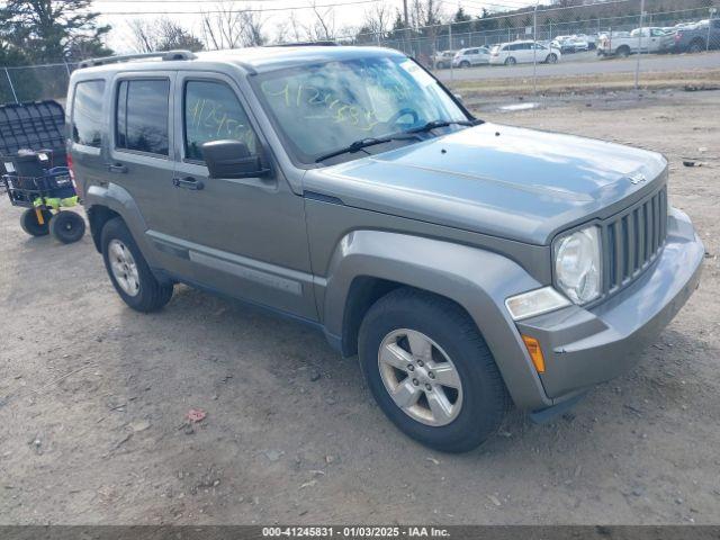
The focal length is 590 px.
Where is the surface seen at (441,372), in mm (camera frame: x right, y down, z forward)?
(397, 501, 2881)

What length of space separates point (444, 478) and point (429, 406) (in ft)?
1.18

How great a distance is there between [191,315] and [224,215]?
1.67 metres

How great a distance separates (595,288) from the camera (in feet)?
8.75

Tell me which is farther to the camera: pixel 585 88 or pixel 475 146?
pixel 585 88

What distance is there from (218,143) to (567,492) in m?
2.44

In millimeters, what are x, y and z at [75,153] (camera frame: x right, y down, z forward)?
(-2453, -1006, 5109)

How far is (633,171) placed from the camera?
9.98 feet

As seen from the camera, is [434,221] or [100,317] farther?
[100,317]

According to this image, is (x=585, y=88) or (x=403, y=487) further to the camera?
(x=585, y=88)

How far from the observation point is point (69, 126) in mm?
5258

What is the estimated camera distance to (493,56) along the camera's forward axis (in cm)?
3078

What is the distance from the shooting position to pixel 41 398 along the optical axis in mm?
4047

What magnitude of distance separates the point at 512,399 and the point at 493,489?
45 centimetres

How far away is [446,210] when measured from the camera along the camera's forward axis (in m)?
2.67

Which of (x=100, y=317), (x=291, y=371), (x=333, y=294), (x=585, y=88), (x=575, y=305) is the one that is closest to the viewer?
(x=575, y=305)

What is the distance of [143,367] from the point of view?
14.2 feet

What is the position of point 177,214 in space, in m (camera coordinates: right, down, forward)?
(-1.28, -0.39, 4.15)

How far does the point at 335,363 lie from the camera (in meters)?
4.09

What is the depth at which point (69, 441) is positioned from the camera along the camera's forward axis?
11.6 feet

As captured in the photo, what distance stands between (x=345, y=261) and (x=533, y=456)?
138 cm

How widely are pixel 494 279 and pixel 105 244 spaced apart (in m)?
3.88

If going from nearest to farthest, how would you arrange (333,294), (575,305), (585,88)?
(575,305) < (333,294) < (585,88)
